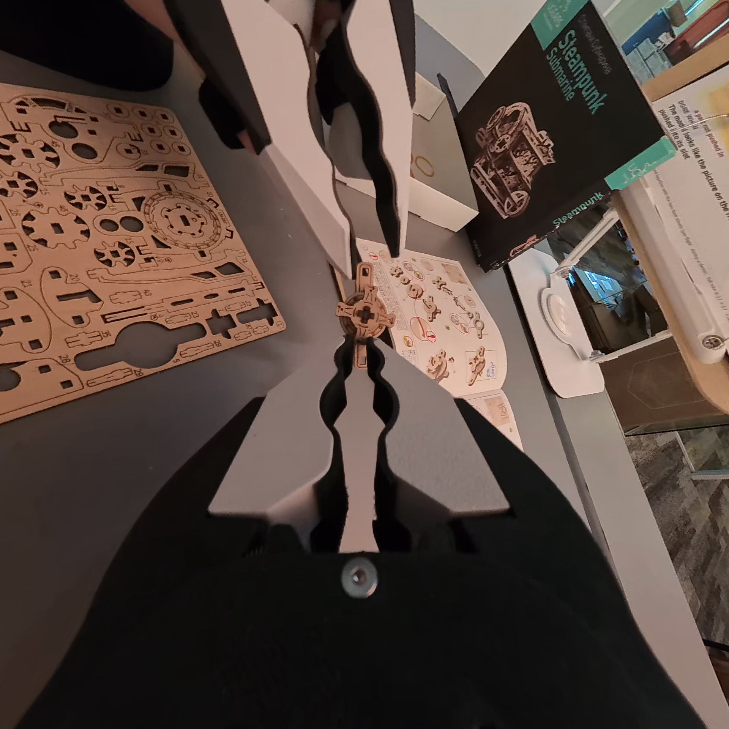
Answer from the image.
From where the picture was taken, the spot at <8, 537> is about 11.2 centimetres away.
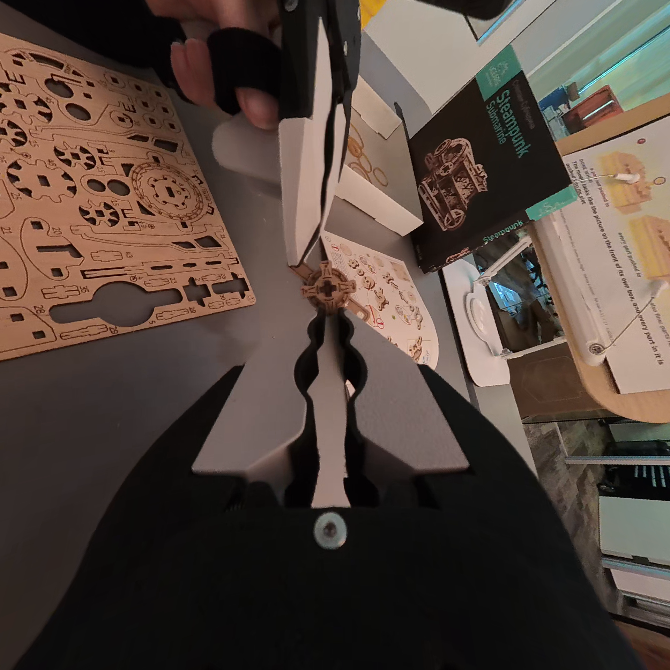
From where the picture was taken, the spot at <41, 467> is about 11.1 centimetres away.
